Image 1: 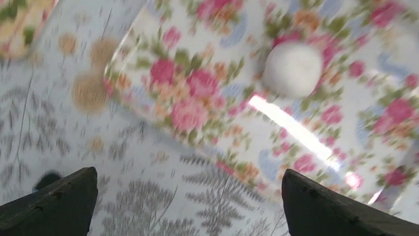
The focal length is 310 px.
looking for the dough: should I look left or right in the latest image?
Right.
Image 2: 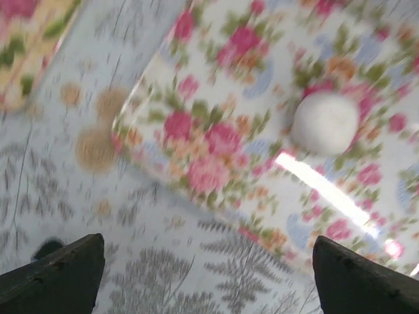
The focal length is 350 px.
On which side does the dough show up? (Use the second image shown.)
Right.
